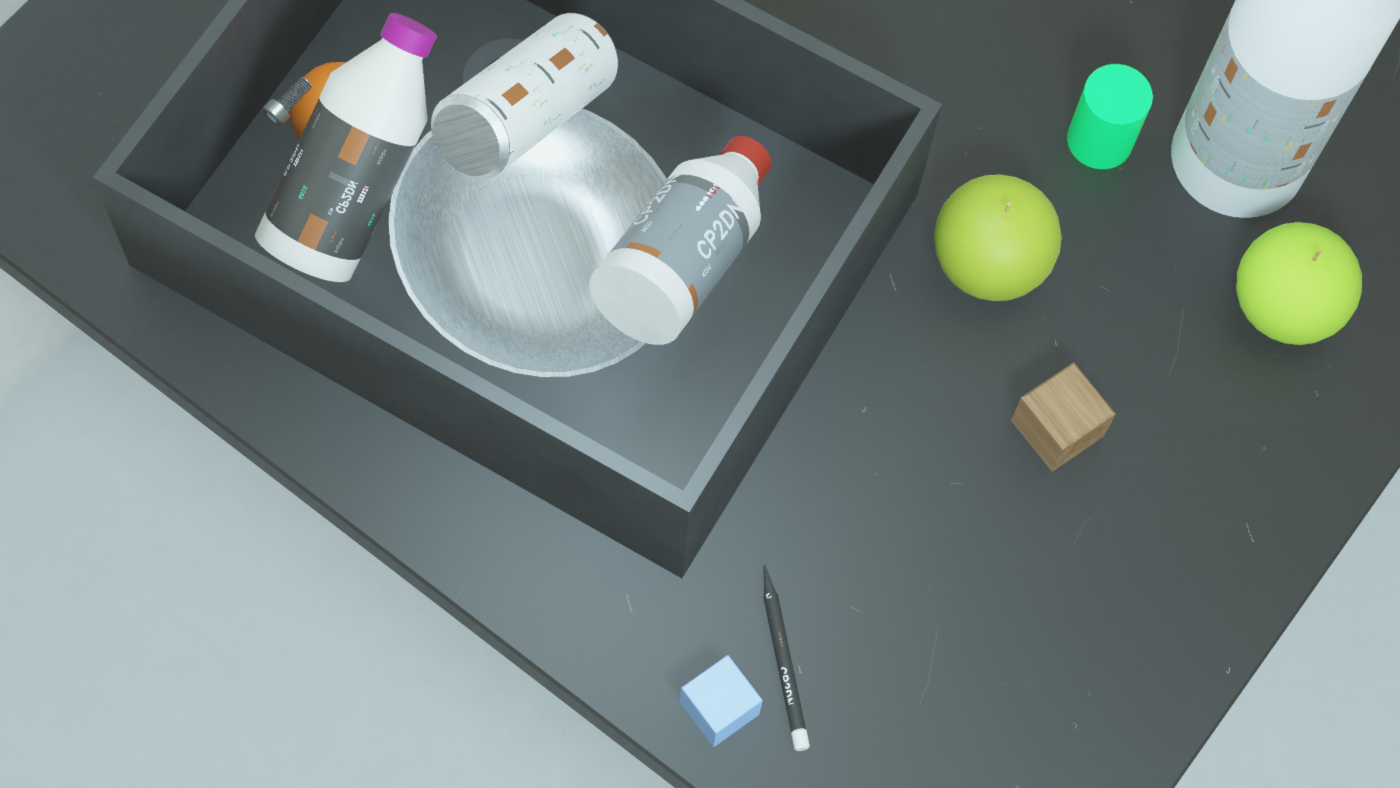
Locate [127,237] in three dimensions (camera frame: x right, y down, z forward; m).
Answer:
(-0.346, -0.095, 1.478)

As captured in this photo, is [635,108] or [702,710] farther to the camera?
[635,108]

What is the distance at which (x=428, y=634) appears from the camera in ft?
7.281

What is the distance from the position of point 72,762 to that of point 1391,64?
4.177 ft

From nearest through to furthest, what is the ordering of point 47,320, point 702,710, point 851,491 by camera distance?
point 702,710, point 851,491, point 47,320

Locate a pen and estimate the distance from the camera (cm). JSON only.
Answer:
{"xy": [785, 665], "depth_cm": 143.6}

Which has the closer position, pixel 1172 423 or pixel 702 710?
pixel 702 710

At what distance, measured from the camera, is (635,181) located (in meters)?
1.506

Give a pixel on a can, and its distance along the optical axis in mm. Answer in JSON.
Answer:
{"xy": [524, 96], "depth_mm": 1405}

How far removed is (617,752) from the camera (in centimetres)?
218.5

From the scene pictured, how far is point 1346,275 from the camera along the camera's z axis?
4.872 feet

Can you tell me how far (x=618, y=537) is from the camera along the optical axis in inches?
57.50

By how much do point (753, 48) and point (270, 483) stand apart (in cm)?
93.0

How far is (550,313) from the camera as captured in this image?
1.480 m

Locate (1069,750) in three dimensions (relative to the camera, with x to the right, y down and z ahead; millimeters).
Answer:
(217, 209, 1432)

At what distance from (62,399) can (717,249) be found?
1077mm

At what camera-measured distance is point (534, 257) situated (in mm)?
1490

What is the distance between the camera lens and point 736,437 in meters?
1.373

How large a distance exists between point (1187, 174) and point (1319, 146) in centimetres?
9.4
